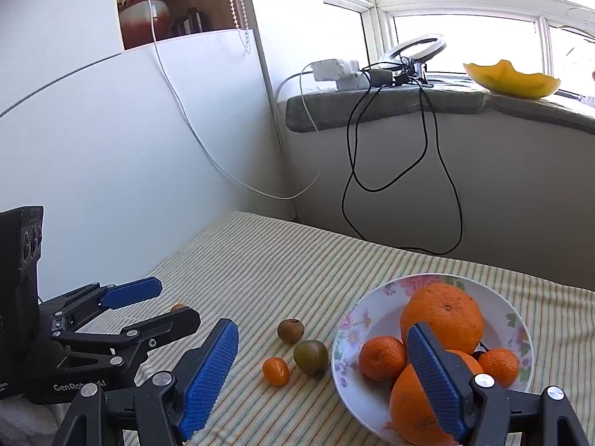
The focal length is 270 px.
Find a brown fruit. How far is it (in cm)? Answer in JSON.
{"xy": [290, 330], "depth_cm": 26.3}
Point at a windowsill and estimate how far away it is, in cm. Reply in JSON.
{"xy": [329, 107], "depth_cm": 49.6}
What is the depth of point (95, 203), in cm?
32.5
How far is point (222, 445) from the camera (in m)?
0.184
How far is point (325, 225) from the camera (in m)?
0.696
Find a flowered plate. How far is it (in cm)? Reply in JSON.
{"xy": [374, 316], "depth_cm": 25.4}
